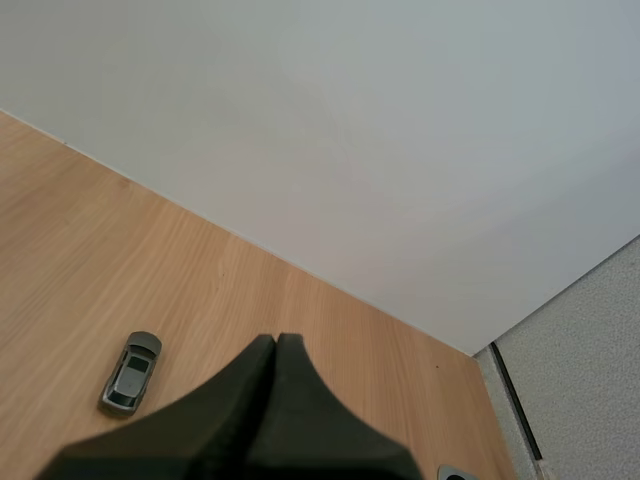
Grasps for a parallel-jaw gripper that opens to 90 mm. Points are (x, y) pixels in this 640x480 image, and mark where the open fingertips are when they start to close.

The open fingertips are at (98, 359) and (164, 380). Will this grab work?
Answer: Yes

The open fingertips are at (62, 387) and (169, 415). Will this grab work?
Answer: Yes

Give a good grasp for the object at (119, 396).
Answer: [[98, 363], [161, 384]]

